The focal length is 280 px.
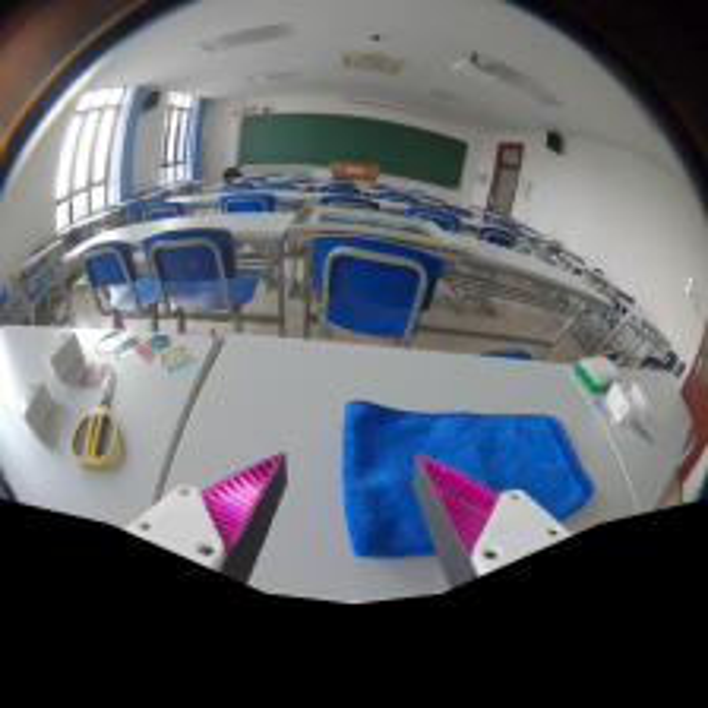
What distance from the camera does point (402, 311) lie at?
1.007m

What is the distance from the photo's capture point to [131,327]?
150.4cm

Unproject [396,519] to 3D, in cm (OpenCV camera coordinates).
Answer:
(3.2, 12.8, 18.3)

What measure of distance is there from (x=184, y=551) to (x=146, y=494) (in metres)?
0.197

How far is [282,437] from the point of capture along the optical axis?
253 millimetres

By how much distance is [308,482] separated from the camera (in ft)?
0.724

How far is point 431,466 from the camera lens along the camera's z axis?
12.6cm

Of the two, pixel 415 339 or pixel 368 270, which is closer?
pixel 368 270

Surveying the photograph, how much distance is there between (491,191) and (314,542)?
7.291 meters

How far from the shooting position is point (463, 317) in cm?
216.1

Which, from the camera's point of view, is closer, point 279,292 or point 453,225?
point 279,292

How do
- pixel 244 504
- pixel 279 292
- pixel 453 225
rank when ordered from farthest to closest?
pixel 453 225 → pixel 279 292 → pixel 244 504

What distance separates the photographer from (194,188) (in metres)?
3.808

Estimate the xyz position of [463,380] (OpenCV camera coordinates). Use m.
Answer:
(0.148, 0.038, 0.356)

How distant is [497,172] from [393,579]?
288.99 inches

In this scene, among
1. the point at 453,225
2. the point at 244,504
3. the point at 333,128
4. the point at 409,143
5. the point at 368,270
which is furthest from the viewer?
the point at 409,143

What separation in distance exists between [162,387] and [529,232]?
4914 millimetres

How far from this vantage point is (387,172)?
5.484 metres

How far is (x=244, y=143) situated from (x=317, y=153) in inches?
70.43

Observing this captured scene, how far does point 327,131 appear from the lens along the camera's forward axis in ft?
15.446

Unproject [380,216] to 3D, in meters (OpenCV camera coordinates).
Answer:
(0.120, -0.616, 1.140)

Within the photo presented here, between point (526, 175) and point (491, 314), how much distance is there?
436.9 centimetres

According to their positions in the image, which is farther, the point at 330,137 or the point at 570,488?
the point at 330,137
